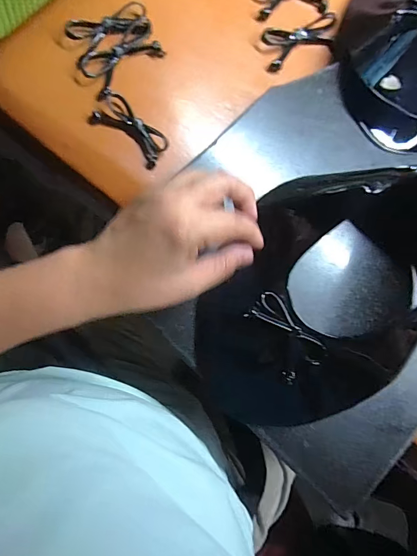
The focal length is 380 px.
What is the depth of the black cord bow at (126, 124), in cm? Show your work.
Edge pixels: (98, 102), (163, 152)
True size: about 7.6 cm
Size in the image = sqrt((163 - 98)^2 + (152 - 102)^2) = 82 px
Distance from the camera = focal length * true size / size in the image = 380 * 7.6 / 82 = 35.2 cm
